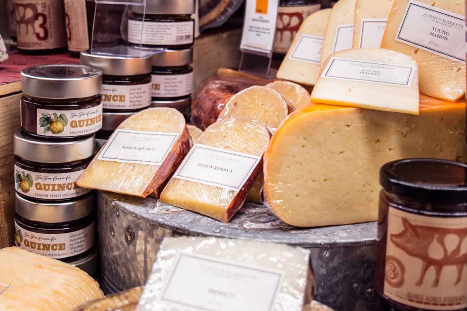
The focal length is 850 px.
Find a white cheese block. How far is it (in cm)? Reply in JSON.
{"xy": [370, 81], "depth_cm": 67.8}
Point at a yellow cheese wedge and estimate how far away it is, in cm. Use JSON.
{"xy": [351, 158], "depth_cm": 67.4}
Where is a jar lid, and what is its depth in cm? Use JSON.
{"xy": [435, 181], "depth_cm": 59.2}
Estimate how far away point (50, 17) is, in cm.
101.1
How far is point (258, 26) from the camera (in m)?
1.037
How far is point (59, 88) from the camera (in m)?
0.757
